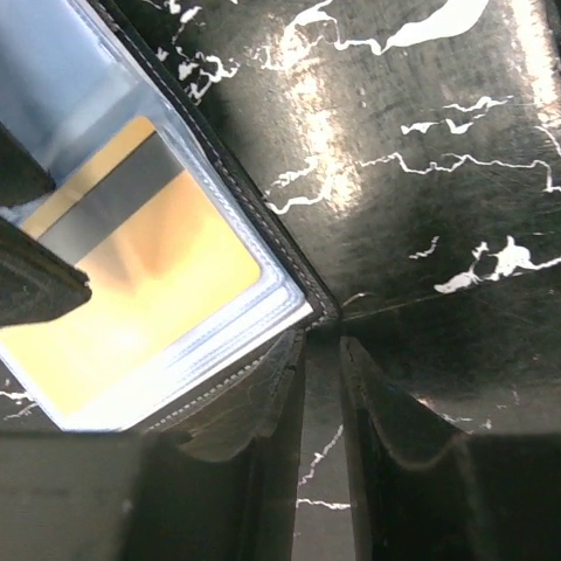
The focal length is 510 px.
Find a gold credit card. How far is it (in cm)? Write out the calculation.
Location: (131, 222)
Endpoints: (49, 200), (163, 349)
Apparent span = sqrt((163 - 49)^2 + (349 - 200)^2) = 188 px
Physical span ≈ 5.4 cm
Depth = focal length * physical span / apparent span = 510 * 5.4 / 188 = 14.6 cm
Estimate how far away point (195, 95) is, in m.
0.14
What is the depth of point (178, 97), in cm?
14.2
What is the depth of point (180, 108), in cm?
13.9
